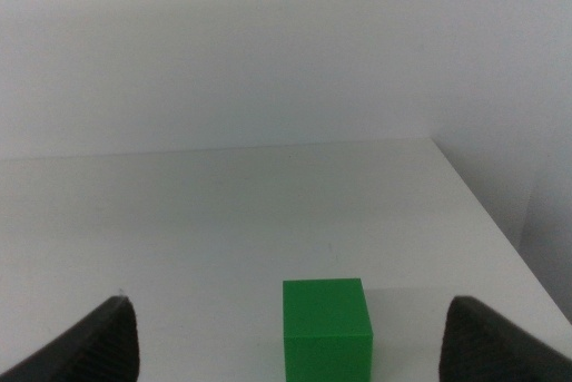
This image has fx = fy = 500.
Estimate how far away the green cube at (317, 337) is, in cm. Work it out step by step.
Physical size ≈ 5.0 cm
Edges: (284, 339), (372, 336)
Size in pixels = √((372 − 284)² + (339 − 336)²) = 88 px
Distance from the camera = focal length × physical size / size in pixels = 500 × 5.0 / 88 = 28.4 cm
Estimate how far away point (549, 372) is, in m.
0.08
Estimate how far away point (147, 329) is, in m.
0.38
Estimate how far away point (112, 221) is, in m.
0.51
